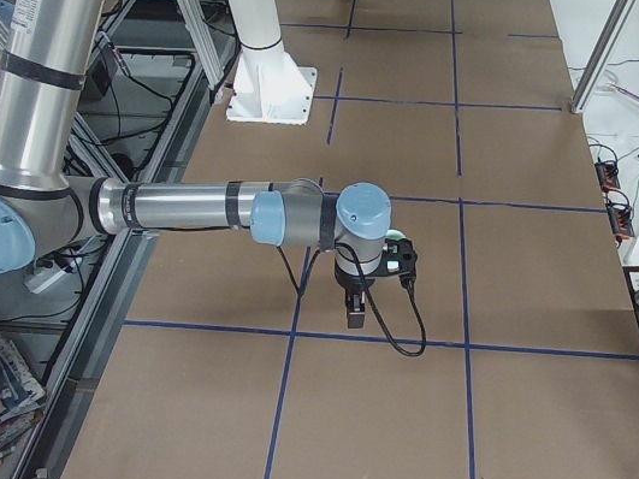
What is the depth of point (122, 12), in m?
1.867
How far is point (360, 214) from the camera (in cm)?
59.4
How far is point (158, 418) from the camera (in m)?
0.923
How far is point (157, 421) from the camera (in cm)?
91.9
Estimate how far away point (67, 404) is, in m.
1.731
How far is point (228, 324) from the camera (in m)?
1.036
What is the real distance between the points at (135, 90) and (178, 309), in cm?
197.8
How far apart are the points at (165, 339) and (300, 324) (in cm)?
30.7
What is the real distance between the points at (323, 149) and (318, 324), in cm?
54.9
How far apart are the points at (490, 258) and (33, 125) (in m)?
0.956
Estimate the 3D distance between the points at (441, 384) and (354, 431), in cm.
20.6
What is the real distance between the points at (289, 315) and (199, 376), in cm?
22.8
